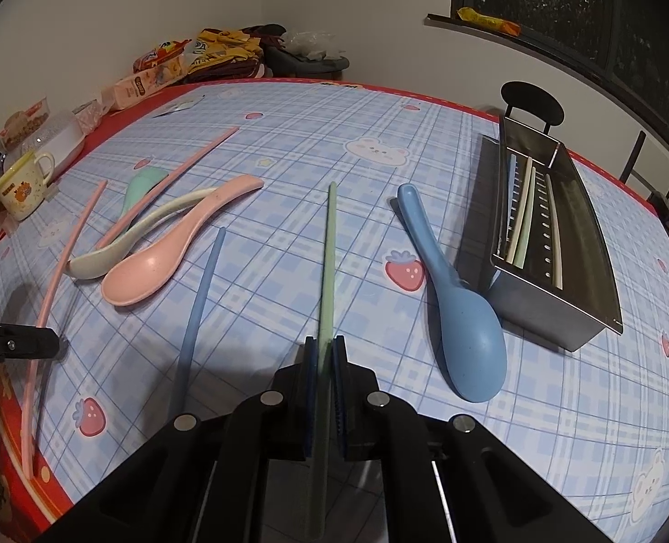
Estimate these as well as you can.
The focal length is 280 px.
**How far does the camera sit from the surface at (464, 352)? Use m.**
It's 0.117 m away.

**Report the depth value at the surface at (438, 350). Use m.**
I'd say 0.132 m.

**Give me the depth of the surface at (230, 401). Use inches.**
Roughly 4.5 in.

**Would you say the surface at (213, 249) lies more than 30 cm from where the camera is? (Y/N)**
N

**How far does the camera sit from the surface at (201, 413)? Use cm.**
Estimated at 11.0 cm.

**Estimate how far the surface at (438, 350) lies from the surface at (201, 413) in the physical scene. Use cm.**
Around 12.1 cm, point to point.

